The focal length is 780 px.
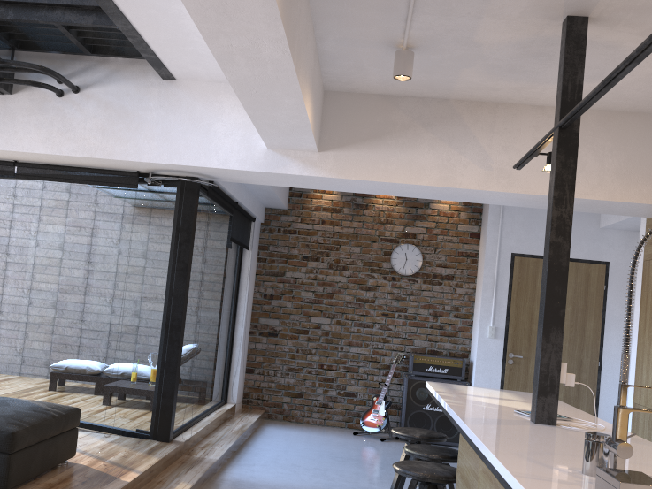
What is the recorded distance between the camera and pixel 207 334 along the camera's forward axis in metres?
7.21

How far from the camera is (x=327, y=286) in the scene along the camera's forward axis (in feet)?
29.6

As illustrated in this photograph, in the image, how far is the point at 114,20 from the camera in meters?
4.46

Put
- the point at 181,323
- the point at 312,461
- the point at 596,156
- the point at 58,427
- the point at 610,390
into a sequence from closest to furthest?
the point at 58,427 < the point at 596,156 < the point at 181,323 < the point at 312,461 < the point at 610,390

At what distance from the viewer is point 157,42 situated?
4.79 metres

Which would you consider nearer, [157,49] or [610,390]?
[157,49]

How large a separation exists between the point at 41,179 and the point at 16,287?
42.7 inches

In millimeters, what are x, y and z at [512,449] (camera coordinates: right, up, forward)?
(670, -739, 2862)

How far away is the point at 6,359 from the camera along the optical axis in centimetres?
652

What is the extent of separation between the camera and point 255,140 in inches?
218

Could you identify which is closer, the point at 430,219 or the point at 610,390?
the point at 610,390

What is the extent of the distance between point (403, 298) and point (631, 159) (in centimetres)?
394

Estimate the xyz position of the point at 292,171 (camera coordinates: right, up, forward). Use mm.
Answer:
(-238, 510, 5514)

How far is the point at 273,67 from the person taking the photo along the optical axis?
143 inches

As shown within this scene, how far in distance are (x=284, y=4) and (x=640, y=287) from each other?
4.69 m

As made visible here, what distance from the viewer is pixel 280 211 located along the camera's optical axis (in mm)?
9125

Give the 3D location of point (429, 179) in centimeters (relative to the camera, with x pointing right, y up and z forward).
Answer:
(71, 45, 547)

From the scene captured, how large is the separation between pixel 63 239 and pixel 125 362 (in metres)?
1.20

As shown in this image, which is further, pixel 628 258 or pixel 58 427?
pixel 628 258

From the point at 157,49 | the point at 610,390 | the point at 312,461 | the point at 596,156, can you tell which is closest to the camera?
the point at 157,49

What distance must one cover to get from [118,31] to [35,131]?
1064 millimetres

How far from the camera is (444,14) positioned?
399 centimetres

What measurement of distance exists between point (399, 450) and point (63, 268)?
3760 millimetres
